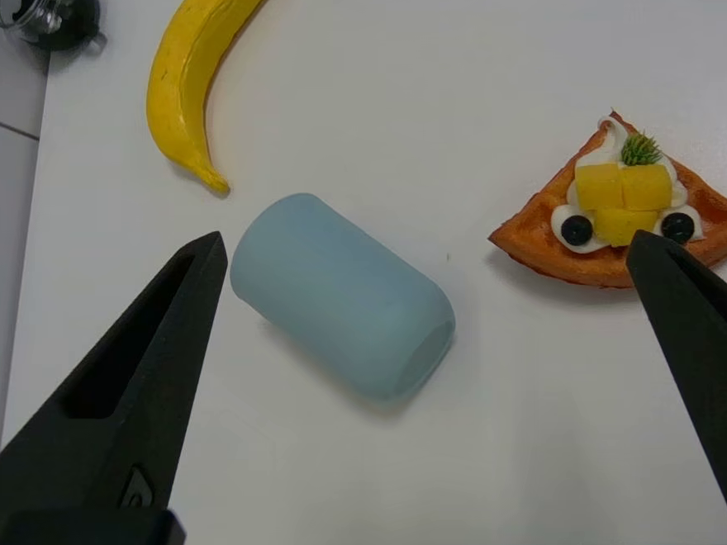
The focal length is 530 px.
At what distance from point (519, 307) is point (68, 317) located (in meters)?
0.361

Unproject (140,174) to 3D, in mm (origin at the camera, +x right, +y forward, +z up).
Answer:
(-176, 432, 78)

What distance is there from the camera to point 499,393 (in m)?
0.275

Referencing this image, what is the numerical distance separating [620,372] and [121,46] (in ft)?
1.545

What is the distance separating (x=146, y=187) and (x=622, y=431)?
14.64 inches

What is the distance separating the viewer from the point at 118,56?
47.2 centimetres

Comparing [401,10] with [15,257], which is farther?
[15,257]

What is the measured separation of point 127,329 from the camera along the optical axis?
90mm

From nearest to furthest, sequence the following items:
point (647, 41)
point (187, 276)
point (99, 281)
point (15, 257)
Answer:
point (187, 276)
point (647, 41)
point (99, 281)
point (15, 257)

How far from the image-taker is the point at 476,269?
0.957 ft

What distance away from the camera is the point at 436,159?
1.031 ft

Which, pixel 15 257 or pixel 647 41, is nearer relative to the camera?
pixel 647 41

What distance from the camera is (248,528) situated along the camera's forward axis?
0.332m

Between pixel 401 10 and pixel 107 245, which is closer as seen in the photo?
pixel 401 10

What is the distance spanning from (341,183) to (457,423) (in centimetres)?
16.3

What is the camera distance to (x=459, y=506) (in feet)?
0.900

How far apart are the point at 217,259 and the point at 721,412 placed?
0.099 m

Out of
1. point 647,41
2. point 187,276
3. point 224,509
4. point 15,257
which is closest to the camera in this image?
point 187,276

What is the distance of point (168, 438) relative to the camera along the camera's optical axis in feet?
0.288

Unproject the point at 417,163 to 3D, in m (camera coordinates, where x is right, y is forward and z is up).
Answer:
(0.033, 0.320, 0.066)

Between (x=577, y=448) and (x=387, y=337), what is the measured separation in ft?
0.358

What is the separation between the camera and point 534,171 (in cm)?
28.5

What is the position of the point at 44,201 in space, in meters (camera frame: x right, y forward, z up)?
(-0.281, 0.483, 0.062)
